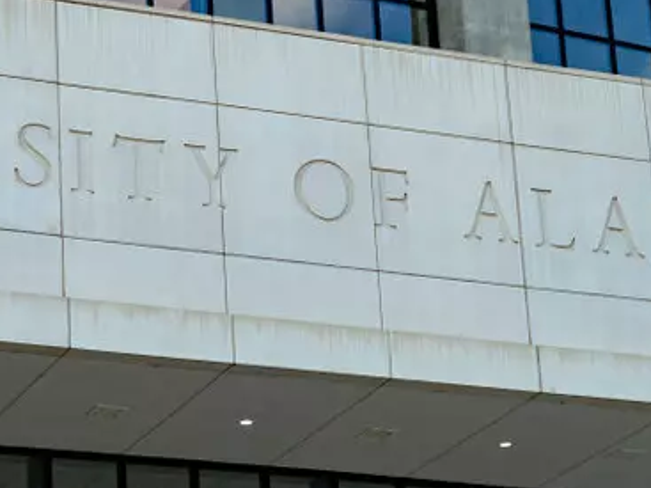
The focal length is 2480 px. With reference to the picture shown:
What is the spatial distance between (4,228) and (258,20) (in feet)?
18.4

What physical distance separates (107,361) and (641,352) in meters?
5.75

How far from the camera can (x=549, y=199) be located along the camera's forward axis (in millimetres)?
25199

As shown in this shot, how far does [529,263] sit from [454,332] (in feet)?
4.00

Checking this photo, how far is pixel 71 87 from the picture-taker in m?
23.3

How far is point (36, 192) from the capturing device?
22700 millimetres

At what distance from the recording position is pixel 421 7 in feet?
92.3

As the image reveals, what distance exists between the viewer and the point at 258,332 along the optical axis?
75.1 ft

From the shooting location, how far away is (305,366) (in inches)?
905

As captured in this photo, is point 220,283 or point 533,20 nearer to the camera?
point 220,283

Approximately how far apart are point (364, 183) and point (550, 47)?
498 cm

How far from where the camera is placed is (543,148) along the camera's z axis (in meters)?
25.4

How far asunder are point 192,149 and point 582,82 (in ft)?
15.2

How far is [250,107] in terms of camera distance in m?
24.1

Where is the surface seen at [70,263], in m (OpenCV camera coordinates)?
(-2.33, 0.18, 22.61)

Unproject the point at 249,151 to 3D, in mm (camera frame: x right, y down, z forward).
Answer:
(-734, -886, 23887)

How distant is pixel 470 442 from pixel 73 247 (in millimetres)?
5172

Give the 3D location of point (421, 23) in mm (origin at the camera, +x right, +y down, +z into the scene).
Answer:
(1075, -2474, 28080)

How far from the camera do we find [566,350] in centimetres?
2433
